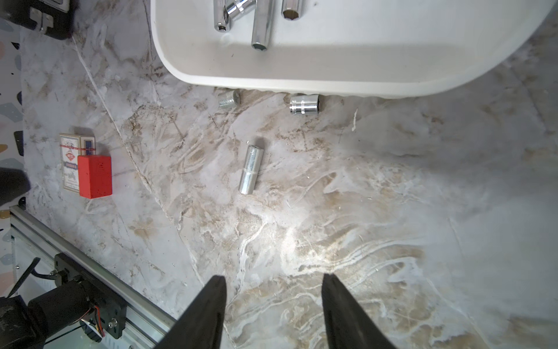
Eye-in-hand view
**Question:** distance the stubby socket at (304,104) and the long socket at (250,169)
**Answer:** 8.0 cm

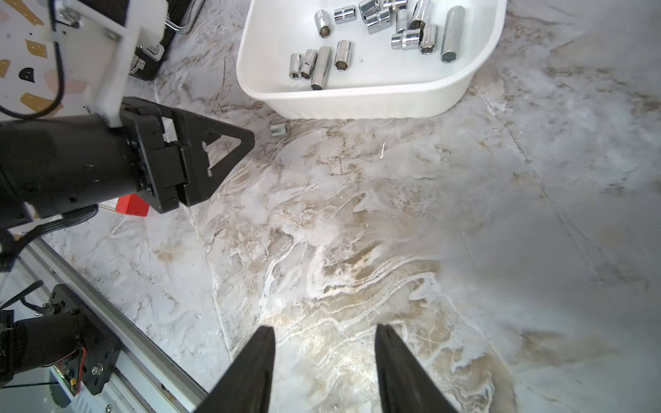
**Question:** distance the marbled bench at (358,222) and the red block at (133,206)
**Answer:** 34.3 cm

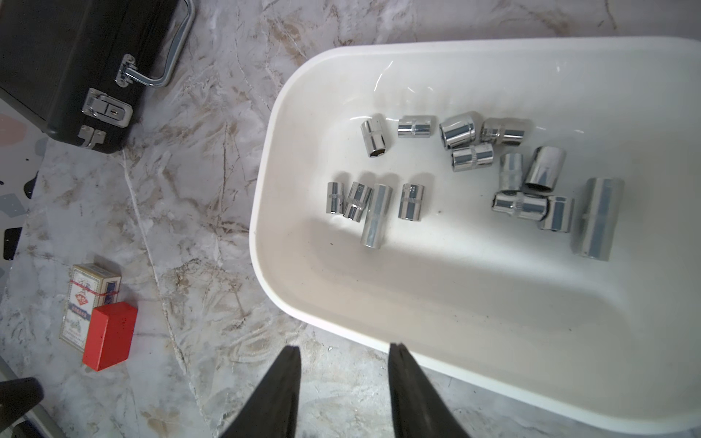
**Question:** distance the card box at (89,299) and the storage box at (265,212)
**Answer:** 28.7 cm

